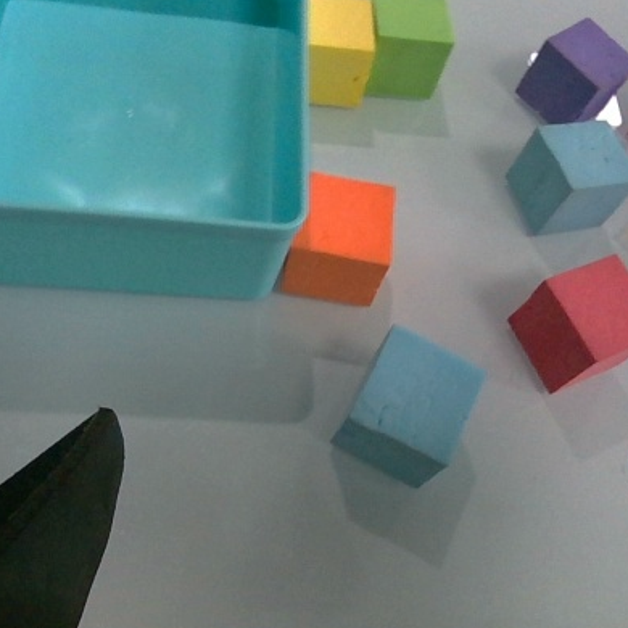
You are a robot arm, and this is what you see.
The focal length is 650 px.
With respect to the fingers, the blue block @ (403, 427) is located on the right.
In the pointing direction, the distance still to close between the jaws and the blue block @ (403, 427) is 177 mm.
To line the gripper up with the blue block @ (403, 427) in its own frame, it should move 37 mm right and 153 mm down.
